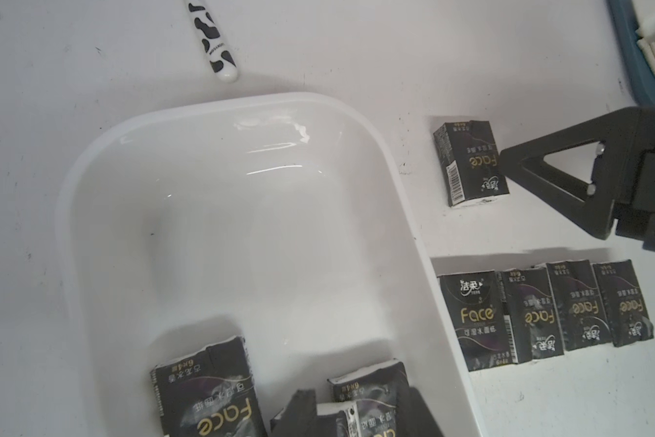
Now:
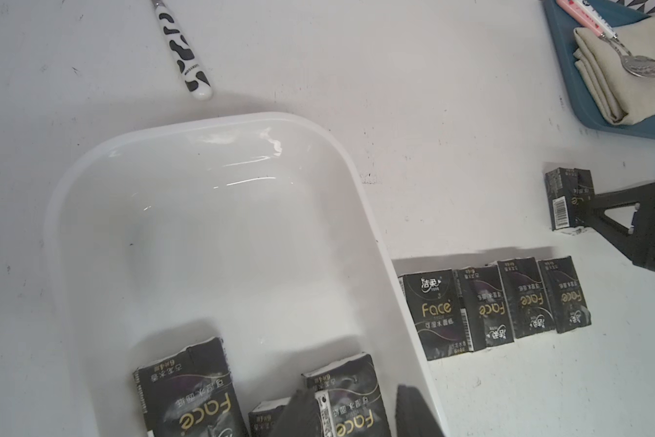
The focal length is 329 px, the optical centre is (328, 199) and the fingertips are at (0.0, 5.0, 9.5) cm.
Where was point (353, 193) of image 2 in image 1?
[389, 181]
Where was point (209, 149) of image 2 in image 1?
[232, 133]
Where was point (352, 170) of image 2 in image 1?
[387, 156]
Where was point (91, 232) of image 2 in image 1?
[108, 222]
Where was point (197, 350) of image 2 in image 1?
[217, 350]
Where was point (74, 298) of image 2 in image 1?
[85, 294]
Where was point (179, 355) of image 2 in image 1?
[198, 355]
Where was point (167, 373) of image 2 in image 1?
[185, 374]
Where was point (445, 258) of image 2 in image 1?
[487, 258]
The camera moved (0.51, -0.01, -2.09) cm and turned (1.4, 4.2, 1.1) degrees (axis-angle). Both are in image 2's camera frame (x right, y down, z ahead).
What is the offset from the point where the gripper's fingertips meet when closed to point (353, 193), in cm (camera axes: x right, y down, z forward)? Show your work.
Match in image 1: (389, 181)
Lens distortion: small
Without the rotation = (389, 181) rotated by (-1.4, -4.2, -1.1) degrees = (364, 188)
Shift in x = 364 - 353 = 11 px
Pixels from centre = 364 - 328 = 36 px
Depth = (focal length * move right - pixels from centre * move ahead) / shift = (329 * 0.51 - 36 * (-2.09)) / 11 = (167.79 - (-75.24)) / 11 = 243.03 / 11 = 22.1 cm
Right of the camera = (x - centre x) * depth / focal length = (353 - 328) * 22.1 / 329 = 1.7 cm
Down from the camera = (y - centre y) * depth / focal length = (193 - 199) * 22.1 / 329 = -0.4 cm
From the fingertips = (right, down, depth) - fingertips = (1.7, -0.4, 22.1) - (0.0, 5.0, 9.5) = (1.7, -5.4, 12.6) cm
Would the fingertips close on that exact spot? no
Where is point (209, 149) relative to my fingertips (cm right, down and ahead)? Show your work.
Match in image 1: (232, 133)
Lens distortion: small
Without the rotation = (232, 133) rotated by (-1.4, -4.2, -1.1) degrees = (205, 142)
Shift in y = 142 - 149 = -7 px, too small to triangulate
Depth by eye ~ 21.7 cm
Right of the camera ~ -7.9 cm
Down from the camera ~ -3.1 cm
From the fingertips = (right, down, depth) - fingertips = (-7.9, -3.1, 21.7) - (0.0, 5.0, 9.5) = (-7.9, -8.1, 12.2) cm
Would the fingertips close on that exact spot? no
